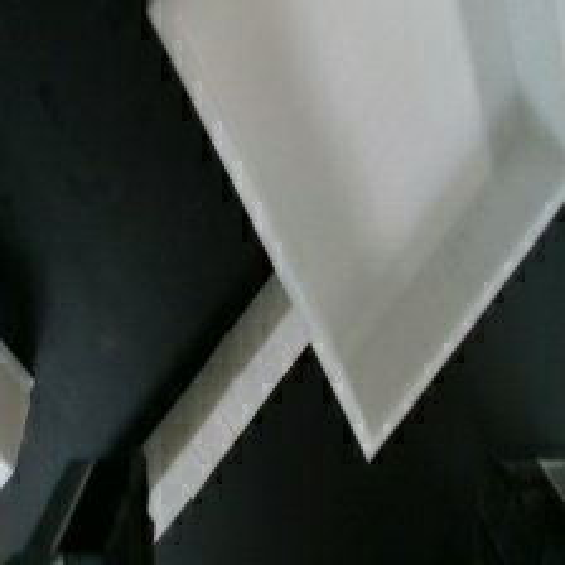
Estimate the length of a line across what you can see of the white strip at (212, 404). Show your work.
Real span: about 4.0 cm
Edges: (189, 387), (243, 428)
Span in the image = sqrt((243 - 189)^2 + (428 - 387)^2) = 68 px
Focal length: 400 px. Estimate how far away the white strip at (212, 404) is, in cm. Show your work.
Depth = focal length * real span / span in the image = 400 * 4.0 / 68 = 23.5 cm
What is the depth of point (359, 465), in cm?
32.9
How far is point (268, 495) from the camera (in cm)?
30.9
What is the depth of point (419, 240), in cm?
16.4
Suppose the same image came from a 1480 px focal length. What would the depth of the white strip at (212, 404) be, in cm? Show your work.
Depth = focal length * real span / span in the image = 1480 * 4.0 / 68 = 87.1 cm
